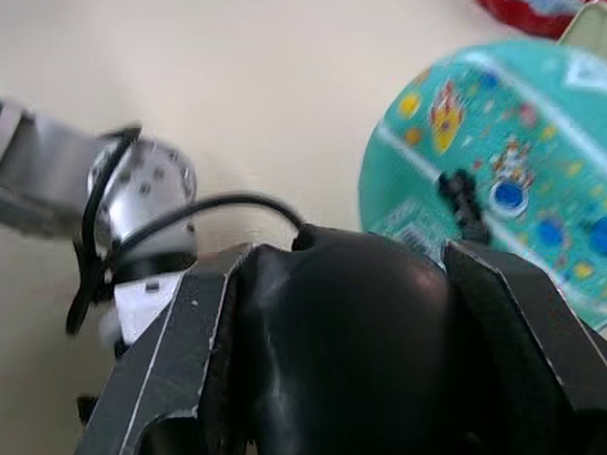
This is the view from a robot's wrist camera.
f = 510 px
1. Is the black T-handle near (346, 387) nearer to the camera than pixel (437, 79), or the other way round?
The black T-handle near (346, 387) is closer.
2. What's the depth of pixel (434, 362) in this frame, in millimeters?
Estimated at 71 mm.
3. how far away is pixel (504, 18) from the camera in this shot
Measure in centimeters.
Estimated at 63.2 cm.
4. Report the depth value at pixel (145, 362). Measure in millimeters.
64 mm from the camera.
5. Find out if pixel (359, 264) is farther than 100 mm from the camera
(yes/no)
no
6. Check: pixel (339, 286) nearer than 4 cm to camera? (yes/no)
no
